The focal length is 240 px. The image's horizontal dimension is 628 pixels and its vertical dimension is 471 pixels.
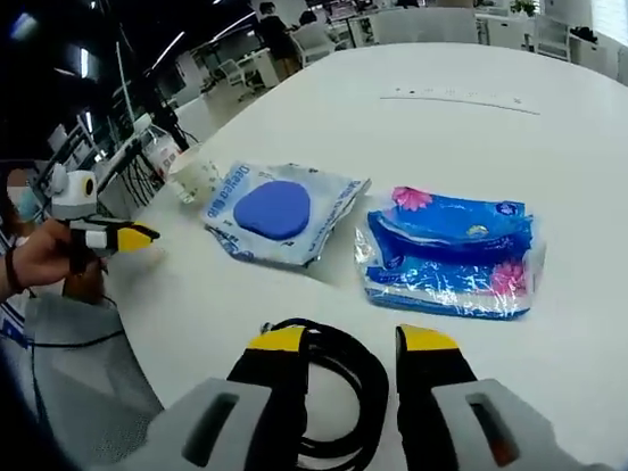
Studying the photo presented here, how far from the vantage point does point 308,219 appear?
231 millimetres

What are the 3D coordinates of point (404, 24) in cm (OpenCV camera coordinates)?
(35.7, -91.2, 68.1)

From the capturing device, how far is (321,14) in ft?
6.982

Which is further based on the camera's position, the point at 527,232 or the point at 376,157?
the point at 376,157

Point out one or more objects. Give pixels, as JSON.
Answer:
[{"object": "coiled cable", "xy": [335, 394]}]

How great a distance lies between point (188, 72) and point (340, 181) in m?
5.539

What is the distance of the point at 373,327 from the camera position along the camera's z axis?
0.524 feet

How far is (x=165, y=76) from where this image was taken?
3.386 meters

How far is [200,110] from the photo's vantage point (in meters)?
1.641

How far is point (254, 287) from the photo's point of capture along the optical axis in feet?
0.728

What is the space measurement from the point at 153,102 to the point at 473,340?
80.0 cm

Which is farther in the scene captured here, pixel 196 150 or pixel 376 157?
pixel 196 150

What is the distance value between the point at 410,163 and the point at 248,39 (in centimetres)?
528.6

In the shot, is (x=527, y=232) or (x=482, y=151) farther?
(x=482, y=151)

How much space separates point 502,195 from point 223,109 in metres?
4.740

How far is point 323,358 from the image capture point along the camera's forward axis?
6.11 inches

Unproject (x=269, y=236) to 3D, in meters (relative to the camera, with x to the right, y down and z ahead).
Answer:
(-0.045, 0.001, 0.239)

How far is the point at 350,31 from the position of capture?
2.532 metres
